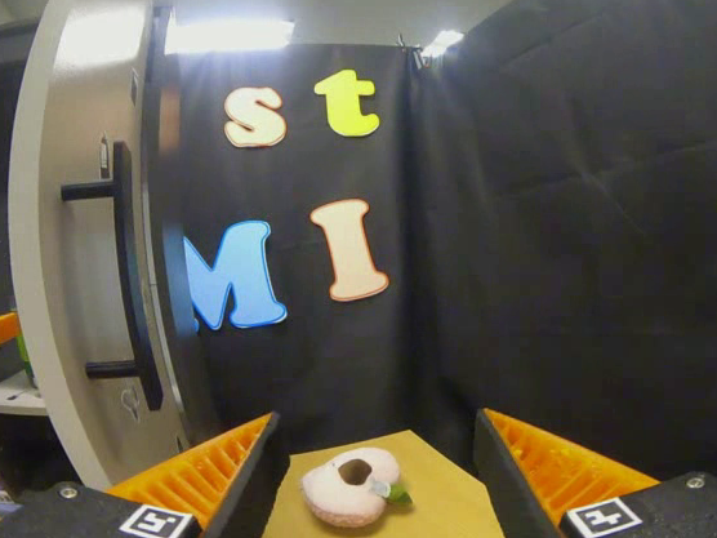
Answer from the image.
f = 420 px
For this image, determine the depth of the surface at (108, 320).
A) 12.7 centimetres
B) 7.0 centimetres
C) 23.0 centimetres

C

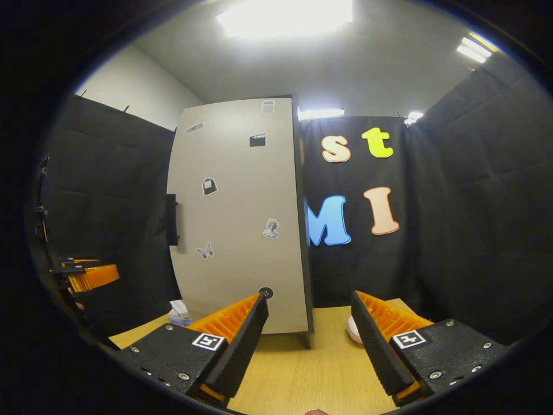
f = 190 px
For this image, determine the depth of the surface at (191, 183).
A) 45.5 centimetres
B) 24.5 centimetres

A

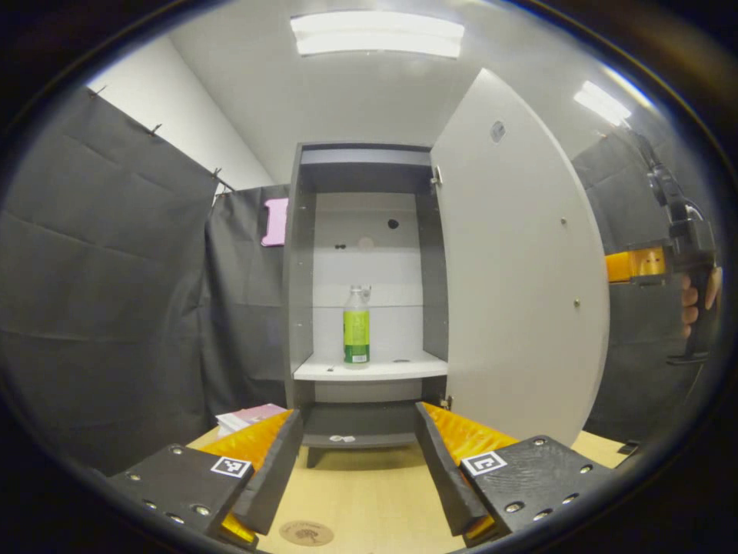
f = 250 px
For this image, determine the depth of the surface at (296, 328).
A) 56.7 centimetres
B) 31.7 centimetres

A

